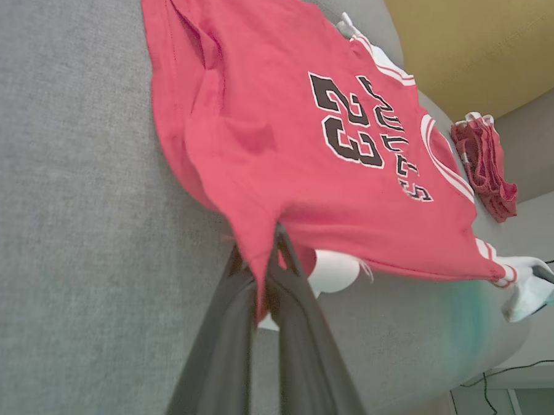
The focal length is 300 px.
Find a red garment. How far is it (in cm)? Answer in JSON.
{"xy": [473, 133], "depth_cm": 49.1}
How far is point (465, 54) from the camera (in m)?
0.68
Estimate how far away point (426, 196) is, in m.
0.33
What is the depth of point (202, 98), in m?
0.19
